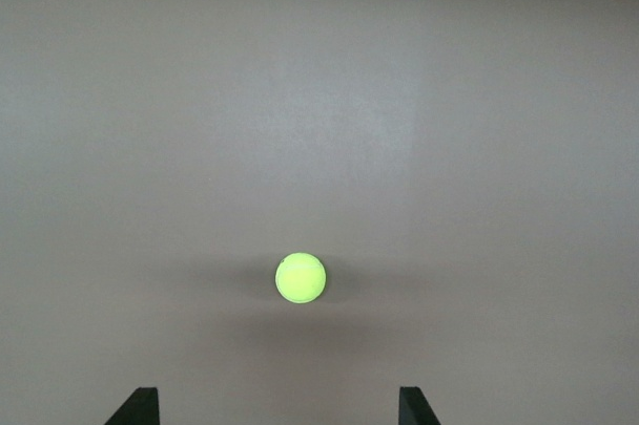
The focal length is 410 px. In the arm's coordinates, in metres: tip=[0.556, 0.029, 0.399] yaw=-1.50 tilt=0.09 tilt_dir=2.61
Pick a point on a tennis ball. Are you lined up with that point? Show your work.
Tennis ball: at (301, 274)
Spot straight below the gripper: (313, 239)
Gap right in the image ~ -0.011 m
Gap up in the image ~ -0.021 m
Image right, in the arm's axes = (cos(yaw), sin(yaw)) = (cos(-1.50), sin(-1.50)) = (0.071, -0.997)
Image up, in the arm's axes = (-sin(yaw), cos(yaw)) = (0.997, 0.071)
Move = gap right * image right + gap up * image up = -0.011 * (0.071, -0.997) + (-0.021) * (0.997, 0.071) = (-0.022, 0.009) m
Target = tip + move = (0.556, 0.029) + (-0.022, 0.009) = (0.534, 0.038) m
Distance to move = sqrt((-0.022)**2 + 0.009**2) = 0.024 m
Lined up (within 0.02 m)? 0.024 >= 0.02, so no
